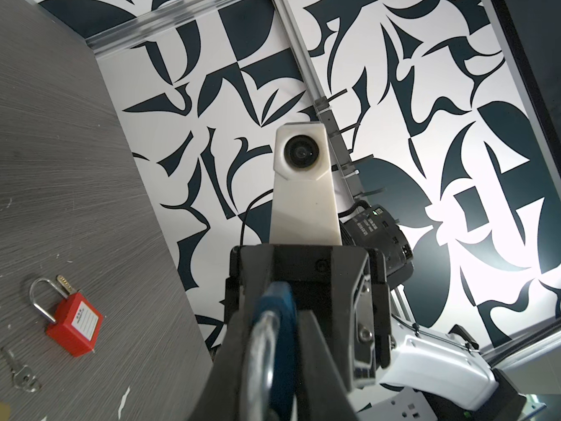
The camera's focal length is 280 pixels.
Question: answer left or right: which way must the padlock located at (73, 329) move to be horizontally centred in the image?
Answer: right

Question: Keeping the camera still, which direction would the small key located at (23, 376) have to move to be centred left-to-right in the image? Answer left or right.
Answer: right

